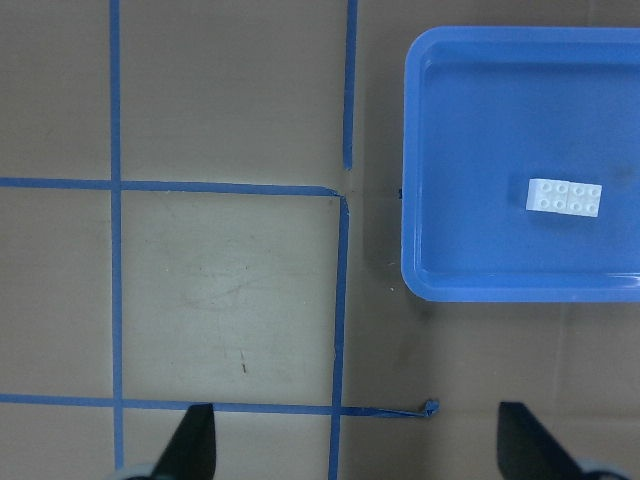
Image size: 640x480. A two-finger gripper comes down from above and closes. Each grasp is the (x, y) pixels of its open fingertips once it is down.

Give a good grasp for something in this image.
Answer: [[554, 222], [562, 171]]

